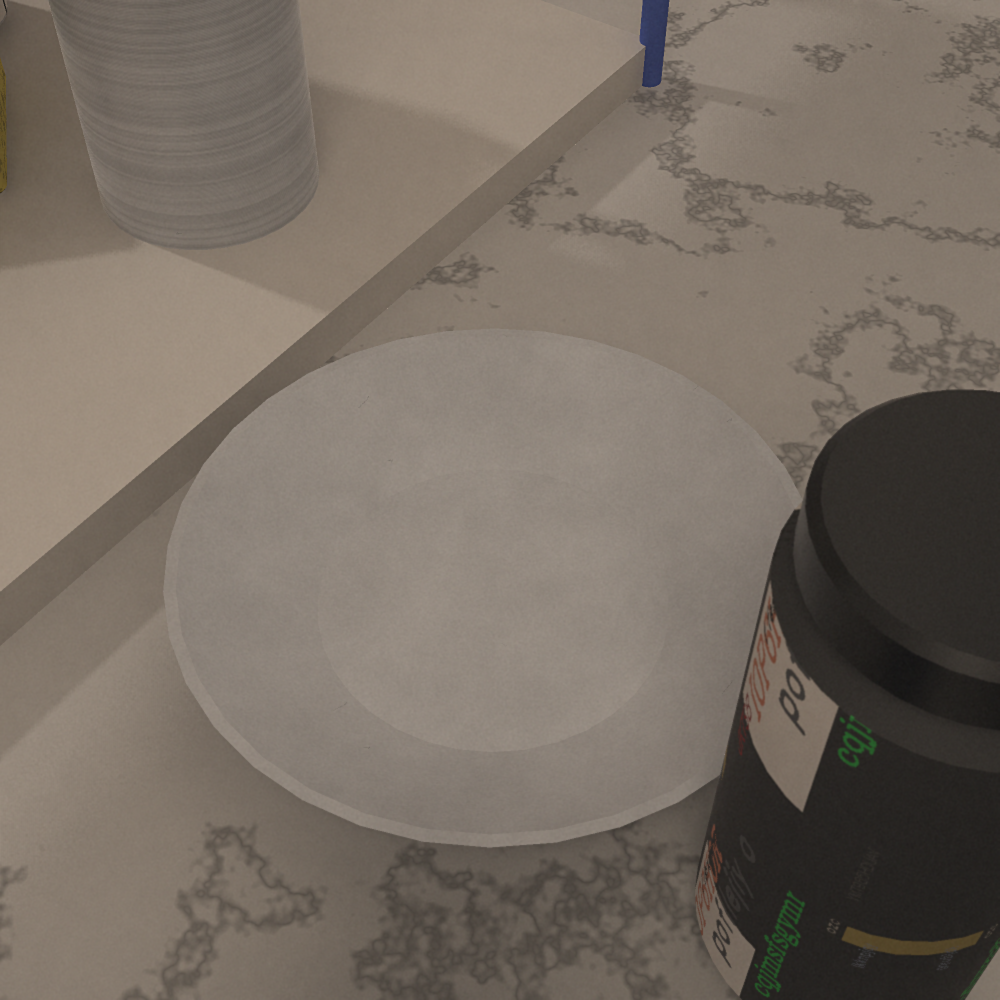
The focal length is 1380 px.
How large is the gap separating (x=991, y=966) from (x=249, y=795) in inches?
6.70

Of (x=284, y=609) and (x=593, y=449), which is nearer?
(x=284, y=609)

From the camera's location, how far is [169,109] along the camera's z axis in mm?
394

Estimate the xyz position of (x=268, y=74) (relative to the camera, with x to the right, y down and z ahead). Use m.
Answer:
(-0.067, -0.123, 0.401)

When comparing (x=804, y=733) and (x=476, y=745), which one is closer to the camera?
(x=804, y=733)

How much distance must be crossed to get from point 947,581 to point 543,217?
0.982 feet

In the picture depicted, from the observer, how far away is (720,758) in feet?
0.998

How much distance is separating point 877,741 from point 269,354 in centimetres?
24.6

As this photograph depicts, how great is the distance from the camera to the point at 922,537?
20.0 cm

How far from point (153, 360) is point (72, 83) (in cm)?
8.7

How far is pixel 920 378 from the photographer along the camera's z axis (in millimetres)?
419

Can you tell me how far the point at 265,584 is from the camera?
1.160 feet

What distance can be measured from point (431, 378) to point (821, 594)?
8.14 inches

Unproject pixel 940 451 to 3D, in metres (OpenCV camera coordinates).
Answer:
(0.067, -0.007, 0.211)

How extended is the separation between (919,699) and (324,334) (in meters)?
0.259

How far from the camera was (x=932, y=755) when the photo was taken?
19.9 cm

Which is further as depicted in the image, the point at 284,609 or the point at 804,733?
the point at 284,609

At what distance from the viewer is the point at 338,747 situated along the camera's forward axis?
1.050 feet

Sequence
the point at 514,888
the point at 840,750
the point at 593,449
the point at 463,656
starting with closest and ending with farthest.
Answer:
the point at 840,750 < the point at 514,888 < the point at 463,656 < the point at 593,449

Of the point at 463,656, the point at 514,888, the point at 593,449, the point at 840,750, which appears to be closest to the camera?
the point at 840,750

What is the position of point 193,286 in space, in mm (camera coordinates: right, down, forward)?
(-93, -65, 421)

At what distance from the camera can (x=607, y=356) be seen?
15.33 inches

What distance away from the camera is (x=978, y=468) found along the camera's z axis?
209 mm
